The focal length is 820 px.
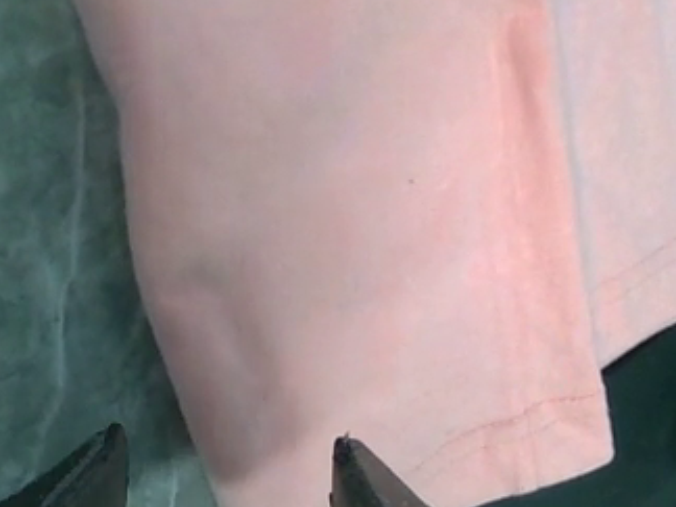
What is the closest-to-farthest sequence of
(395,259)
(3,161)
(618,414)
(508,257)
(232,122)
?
(3,161) < (232,122) < (395,259) < (508,257) < (618,414)

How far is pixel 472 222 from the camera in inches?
8.10

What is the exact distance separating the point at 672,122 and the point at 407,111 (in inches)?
4.29

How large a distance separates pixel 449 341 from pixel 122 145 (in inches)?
3.97

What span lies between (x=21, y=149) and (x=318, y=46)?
6.4cm

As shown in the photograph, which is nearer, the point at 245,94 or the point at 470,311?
the point at 245,94

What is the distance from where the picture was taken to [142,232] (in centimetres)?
14.7

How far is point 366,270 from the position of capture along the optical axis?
18.8 cm

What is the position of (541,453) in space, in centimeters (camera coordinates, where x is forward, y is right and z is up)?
(22.9, 5.7, -5.6)

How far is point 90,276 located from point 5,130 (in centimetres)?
3.1

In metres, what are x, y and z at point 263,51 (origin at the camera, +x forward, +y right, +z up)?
(0.163, -0.015, 0.039)

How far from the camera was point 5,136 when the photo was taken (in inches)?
5.41

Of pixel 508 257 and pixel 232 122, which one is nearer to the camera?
pixel 232 122

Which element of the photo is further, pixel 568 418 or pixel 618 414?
pixel 618 414

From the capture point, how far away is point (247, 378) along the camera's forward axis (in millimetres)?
167

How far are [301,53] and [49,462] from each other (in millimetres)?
96

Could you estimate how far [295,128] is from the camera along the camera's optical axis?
170 mm

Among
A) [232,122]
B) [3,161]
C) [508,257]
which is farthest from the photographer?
[508,257]

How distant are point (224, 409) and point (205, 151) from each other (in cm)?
5.2

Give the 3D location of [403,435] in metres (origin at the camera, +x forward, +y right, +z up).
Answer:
(0.207, 0.017, -0.046)

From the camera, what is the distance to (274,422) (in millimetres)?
174

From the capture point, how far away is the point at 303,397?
0.180 metres

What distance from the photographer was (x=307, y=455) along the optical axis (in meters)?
0.182
